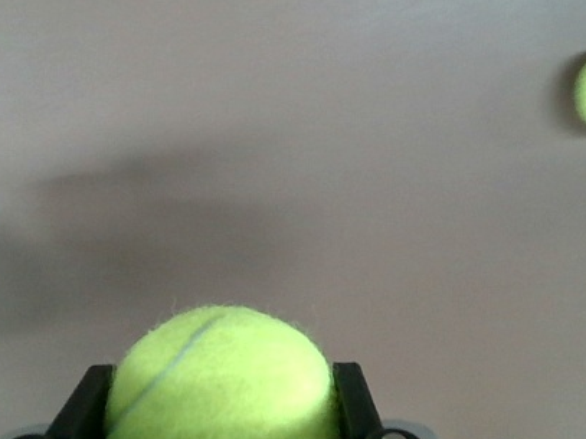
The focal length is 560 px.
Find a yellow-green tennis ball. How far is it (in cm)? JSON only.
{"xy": [221, 418], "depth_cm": 11.9}
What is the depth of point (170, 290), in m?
0.488
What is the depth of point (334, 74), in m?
0.442
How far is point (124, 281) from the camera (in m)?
0.487
